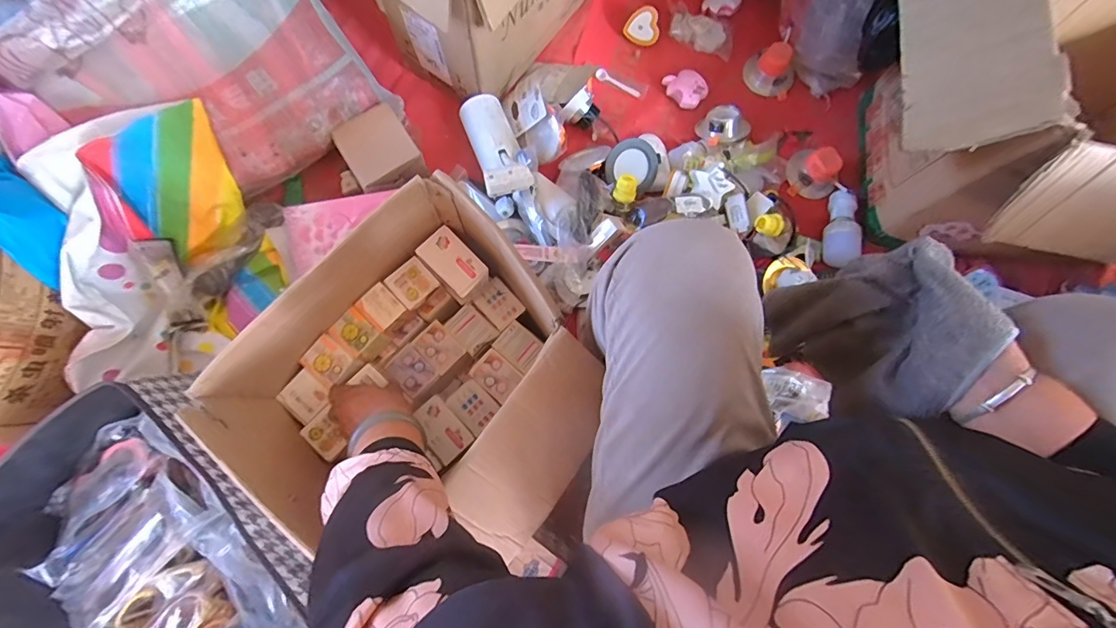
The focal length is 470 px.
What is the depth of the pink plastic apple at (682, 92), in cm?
91.0
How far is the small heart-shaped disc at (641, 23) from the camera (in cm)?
93.1
